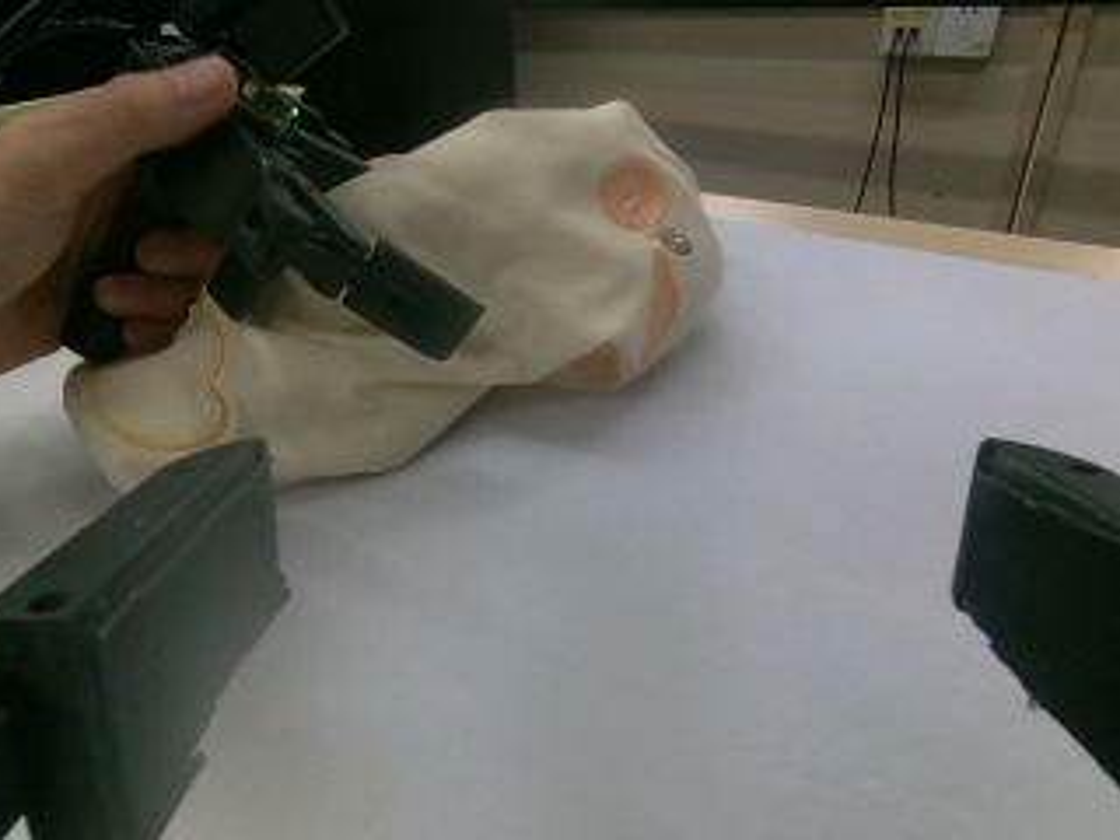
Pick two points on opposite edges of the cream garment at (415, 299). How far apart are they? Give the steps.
Real size ≈ 22.8 cm
Endpoints: (72, 423), (698, 198)
Size in pixels = √((698 - 72)² + (423 - 198)²) = 665 px
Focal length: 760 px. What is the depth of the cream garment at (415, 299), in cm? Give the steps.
Depth = focal length × real size / size in pixels = 760 × 22.8 / 665 = 26.1 cm
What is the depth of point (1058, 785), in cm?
15.9
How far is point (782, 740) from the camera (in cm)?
17.2
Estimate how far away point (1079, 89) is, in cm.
121.9
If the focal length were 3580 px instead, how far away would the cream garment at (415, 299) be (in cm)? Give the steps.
Depth = focal length × real size / size in pixels = 3580 × 22.8 / 665 = 122.7 cm
